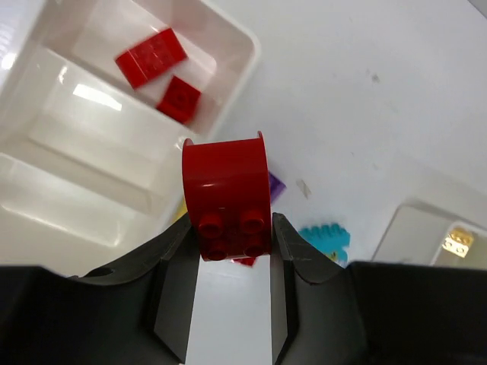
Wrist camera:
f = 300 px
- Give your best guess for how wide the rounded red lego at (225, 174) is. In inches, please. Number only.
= 1.3
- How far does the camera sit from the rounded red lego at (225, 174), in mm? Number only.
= 115
